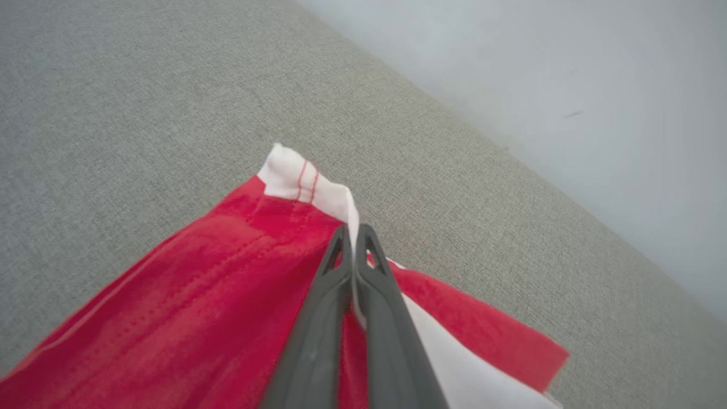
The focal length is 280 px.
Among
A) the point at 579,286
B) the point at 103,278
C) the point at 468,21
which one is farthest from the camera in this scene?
the point at 468,21

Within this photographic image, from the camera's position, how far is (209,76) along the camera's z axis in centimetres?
20.6

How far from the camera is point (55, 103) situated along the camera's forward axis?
0.564 ft

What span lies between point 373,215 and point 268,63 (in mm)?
163

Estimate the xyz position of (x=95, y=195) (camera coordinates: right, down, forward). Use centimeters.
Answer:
(-15.0, -1.7, 15.0)

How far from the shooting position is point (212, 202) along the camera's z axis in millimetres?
159

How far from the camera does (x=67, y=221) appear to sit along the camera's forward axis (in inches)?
5.55

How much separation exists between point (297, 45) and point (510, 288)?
268 millimetres

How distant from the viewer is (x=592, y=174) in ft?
1.17

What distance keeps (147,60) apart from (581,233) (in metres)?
0.36

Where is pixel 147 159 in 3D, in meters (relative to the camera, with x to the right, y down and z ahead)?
(-0.131, -0.039, 0.164)

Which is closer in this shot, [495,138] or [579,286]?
[579,286]

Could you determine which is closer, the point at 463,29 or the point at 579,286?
the point at 579,286

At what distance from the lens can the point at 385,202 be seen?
184 mm

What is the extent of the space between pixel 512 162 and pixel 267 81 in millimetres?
215

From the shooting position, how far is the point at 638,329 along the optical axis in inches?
6.98

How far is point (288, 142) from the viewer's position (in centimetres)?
19.0
